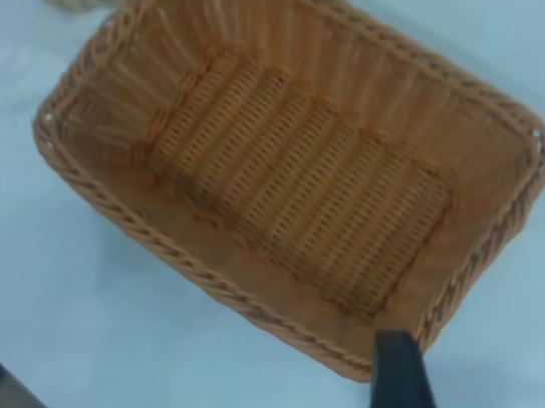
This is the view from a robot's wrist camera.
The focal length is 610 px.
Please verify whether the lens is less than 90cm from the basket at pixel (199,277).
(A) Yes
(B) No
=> A
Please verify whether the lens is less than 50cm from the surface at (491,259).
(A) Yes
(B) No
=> A
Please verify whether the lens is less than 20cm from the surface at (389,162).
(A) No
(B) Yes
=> A
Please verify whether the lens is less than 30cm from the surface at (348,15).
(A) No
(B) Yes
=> A
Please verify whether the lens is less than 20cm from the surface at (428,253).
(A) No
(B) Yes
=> A
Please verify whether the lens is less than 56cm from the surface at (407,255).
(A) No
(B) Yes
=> B
